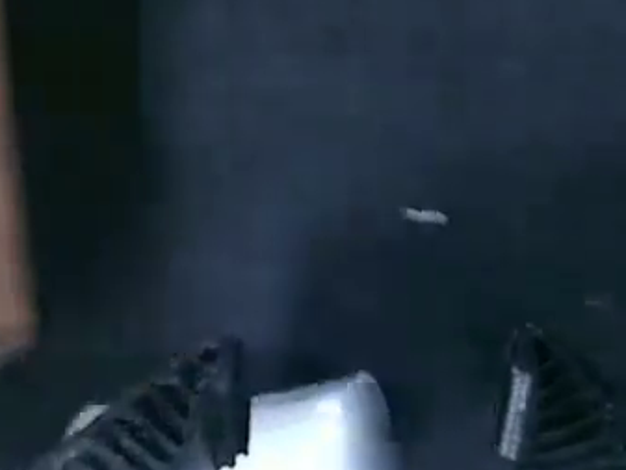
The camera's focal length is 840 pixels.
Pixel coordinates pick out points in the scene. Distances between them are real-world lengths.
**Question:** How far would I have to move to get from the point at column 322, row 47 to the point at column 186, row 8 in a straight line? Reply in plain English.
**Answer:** Somewhere around 2.3 cm.

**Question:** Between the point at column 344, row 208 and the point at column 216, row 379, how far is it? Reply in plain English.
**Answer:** I get 3.5 cm.

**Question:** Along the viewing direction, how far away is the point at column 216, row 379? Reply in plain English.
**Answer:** Around 12.0 cm.

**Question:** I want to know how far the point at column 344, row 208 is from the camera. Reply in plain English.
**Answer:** The depth is 13.5 cm.

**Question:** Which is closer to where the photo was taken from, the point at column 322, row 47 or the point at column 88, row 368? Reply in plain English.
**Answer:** The point at column 322, row 47 sits closer.

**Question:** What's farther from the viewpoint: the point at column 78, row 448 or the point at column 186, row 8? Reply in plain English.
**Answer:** The point at column 186, row 8 is deeper.

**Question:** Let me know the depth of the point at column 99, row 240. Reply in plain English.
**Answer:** That's 14.9 cm.

